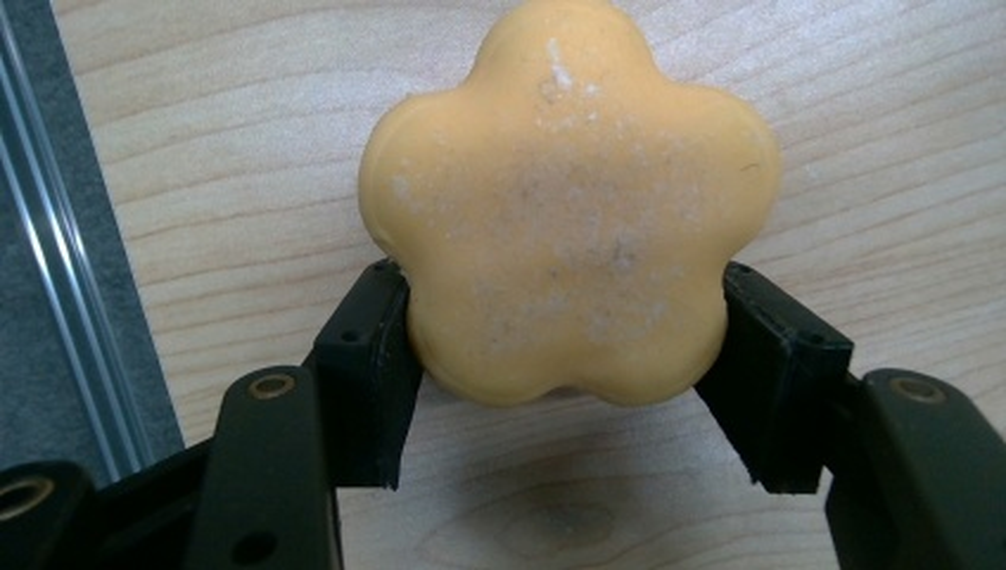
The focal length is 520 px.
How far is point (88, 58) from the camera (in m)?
0.105
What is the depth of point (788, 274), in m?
0.103
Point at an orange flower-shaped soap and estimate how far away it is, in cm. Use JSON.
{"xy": [570, 181], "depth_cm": 7.3}
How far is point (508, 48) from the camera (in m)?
0.073
